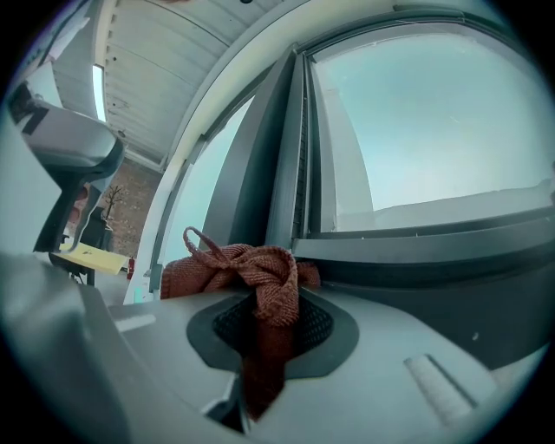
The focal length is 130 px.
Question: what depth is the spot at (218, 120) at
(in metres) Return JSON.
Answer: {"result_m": 1.395}

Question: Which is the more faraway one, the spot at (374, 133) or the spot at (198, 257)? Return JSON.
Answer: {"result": "spot at (374, 133)"}

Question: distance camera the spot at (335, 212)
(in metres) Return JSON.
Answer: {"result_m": 0.166}

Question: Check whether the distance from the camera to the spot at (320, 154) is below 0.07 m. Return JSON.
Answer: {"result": false}

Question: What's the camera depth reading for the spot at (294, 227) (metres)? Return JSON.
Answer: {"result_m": 0.110}

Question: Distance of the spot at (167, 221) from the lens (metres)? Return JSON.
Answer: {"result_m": 1.336}

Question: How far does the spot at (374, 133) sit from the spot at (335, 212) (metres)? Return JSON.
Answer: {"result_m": 0.151}

